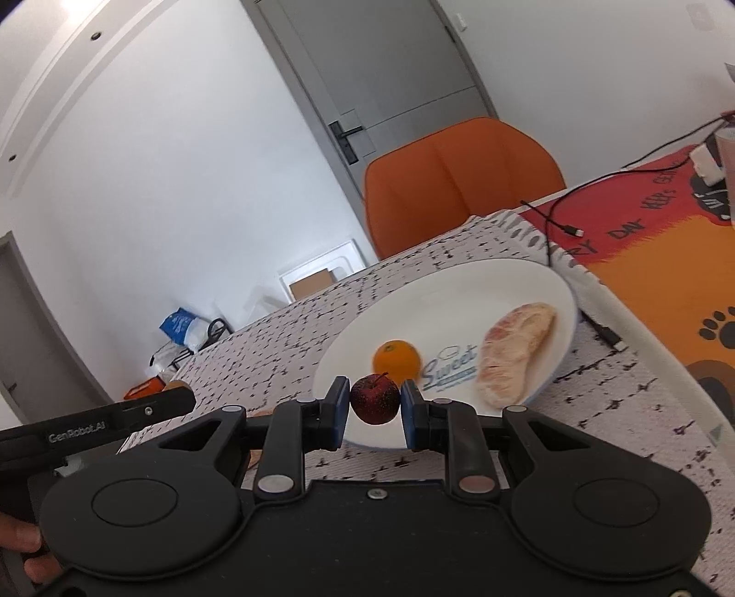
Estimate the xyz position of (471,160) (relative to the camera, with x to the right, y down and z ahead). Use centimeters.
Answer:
(22.0, -33.9, 74.5)

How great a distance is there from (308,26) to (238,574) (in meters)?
1.909

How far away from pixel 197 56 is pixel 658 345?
2128 millimetres

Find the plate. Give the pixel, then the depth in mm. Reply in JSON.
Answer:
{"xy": [437, 294], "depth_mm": 317}

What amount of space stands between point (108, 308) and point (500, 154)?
8.467 ft

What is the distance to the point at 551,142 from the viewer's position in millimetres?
1105

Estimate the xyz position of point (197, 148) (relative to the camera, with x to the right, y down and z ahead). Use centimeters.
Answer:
(-98.5, -84.6, 153.7)

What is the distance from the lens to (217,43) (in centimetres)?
127.9

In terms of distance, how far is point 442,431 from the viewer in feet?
0.297

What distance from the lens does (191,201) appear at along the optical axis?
1.663 meters

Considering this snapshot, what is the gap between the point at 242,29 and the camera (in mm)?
1253

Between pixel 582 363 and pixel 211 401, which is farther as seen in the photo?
pixel 211 401

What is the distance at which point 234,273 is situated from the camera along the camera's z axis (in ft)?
6.067

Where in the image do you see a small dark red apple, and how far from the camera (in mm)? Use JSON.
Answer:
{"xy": [375, 398], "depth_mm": 124}

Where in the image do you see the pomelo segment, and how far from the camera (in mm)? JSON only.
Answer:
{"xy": [515, 354], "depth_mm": 206}

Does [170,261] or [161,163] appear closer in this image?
[161,163]

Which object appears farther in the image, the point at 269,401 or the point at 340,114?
the point at 340,114

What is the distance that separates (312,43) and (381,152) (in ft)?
2.268

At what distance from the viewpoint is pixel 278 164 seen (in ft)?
5.242

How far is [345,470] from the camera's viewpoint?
21.4 cm
